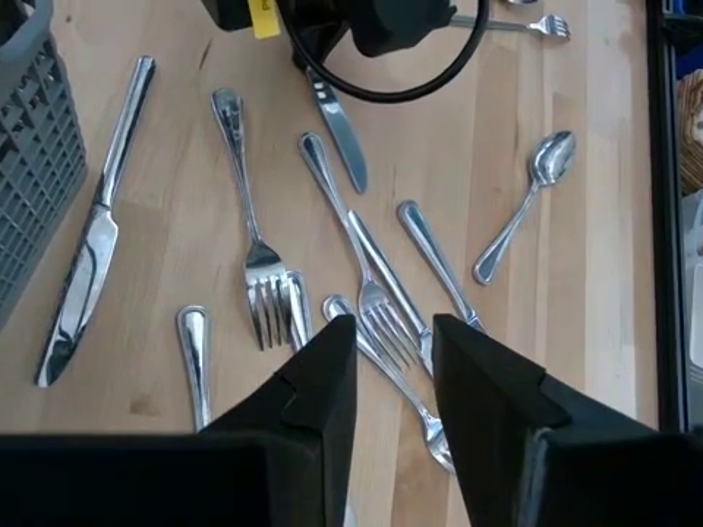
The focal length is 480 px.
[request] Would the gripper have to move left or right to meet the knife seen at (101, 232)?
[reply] left
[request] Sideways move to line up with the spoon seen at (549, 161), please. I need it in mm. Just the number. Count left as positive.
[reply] -178
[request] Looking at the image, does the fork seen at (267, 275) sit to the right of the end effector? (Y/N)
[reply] N
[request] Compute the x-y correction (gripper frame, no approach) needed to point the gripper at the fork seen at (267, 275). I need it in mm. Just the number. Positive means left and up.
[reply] 64, -65
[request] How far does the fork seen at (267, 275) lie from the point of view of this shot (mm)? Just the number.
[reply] 314
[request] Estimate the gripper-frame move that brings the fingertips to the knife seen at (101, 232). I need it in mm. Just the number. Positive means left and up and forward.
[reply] 165, -32, 187
